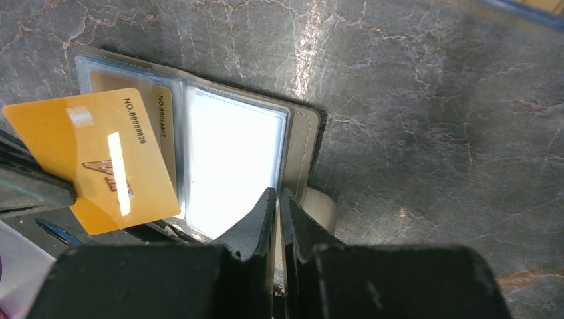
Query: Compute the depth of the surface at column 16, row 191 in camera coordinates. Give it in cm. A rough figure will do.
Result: That's 13cm.
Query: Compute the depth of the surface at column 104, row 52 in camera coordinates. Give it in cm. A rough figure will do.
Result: That's 18cm.
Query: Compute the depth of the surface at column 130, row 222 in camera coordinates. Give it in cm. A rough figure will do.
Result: That's 17cm.
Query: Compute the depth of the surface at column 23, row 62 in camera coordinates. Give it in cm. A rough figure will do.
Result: That's 22cm.
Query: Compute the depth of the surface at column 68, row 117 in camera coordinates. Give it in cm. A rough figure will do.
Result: That's 13cm.
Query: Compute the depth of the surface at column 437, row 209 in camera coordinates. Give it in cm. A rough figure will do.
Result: That's 13cm.
